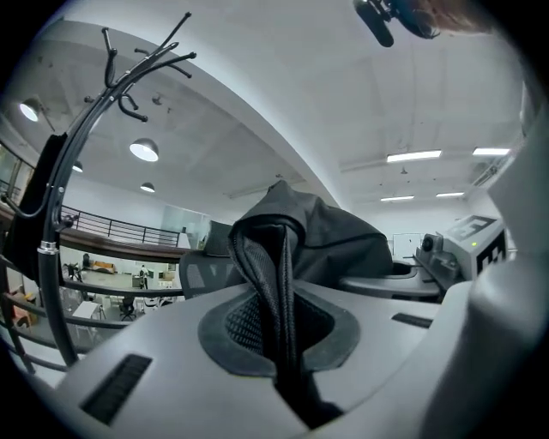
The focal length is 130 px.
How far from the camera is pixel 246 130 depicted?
2627mm

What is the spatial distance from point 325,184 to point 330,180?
49.4cm

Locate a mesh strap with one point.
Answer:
(264, 257)

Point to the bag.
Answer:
(279, 283)

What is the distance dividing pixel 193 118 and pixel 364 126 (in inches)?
140.34

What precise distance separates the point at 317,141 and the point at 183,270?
2.754 meters

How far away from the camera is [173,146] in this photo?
268.2 cm

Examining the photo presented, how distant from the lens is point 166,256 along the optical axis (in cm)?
49.3

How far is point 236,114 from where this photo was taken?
95.6 cm

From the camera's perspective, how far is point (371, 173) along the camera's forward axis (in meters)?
3.290

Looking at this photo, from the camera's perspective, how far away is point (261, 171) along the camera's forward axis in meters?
4.067

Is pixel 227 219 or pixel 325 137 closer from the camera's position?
pixel 325 137

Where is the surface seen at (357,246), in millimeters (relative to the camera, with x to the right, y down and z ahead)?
(100, 36, 137)

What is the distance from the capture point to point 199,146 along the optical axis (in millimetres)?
2937

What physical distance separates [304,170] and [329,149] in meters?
1.596

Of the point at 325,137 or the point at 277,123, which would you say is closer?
the point at 277,123

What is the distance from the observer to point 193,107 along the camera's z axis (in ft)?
6.216

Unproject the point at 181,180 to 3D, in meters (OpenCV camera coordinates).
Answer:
(-3.268, -1.294, 3.969)

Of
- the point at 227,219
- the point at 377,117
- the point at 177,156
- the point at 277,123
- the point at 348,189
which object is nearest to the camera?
the point at 277,123
